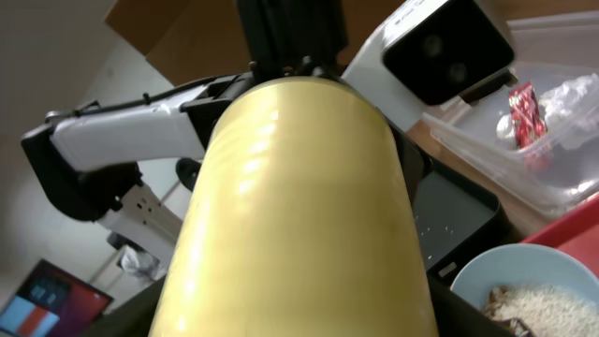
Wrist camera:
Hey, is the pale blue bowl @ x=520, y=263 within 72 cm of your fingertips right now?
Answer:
Yes
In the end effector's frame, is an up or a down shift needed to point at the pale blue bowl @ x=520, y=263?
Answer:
Down
